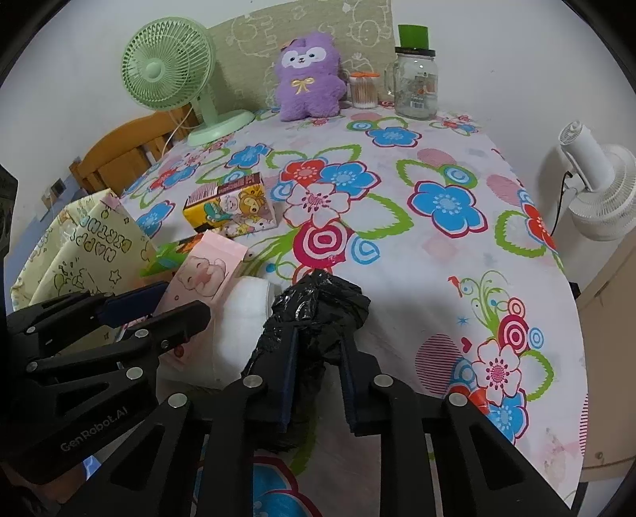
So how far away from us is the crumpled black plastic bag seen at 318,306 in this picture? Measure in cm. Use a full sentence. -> In this image, the depth of the crumpled black plastic bag seen at 318,306 is roughly 13.4 cm.
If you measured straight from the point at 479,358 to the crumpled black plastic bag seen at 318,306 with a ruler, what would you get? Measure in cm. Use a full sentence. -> A straight line from the point at 479,358 to the crumpled black plastic bag seen at 318,306 would be 10.7 cm long.
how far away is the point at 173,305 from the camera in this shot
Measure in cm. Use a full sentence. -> The point at 173,305 sits 13.9 cm from the camera.
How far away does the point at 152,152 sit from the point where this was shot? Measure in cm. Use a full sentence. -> The camera is separated from the point at 152,152 by 64.2 cm.
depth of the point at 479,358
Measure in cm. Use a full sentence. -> The point at 479,358 lies at roughly 12.2 cm from the camera.
